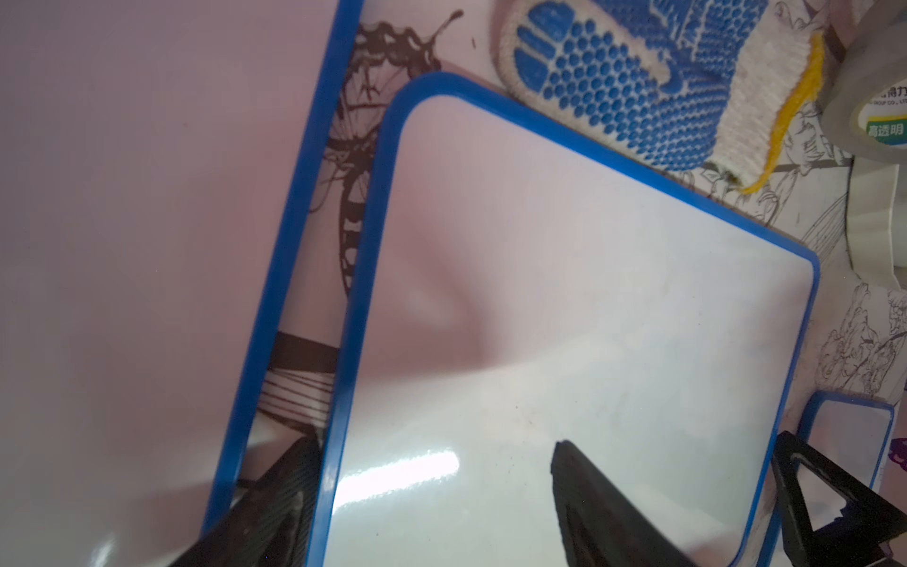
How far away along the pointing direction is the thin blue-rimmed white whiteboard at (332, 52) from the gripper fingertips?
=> 33 mm
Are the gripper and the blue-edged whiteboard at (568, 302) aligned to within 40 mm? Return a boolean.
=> false
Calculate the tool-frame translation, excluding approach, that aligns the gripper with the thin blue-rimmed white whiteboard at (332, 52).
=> 27 mm to the left, then 99 mm up
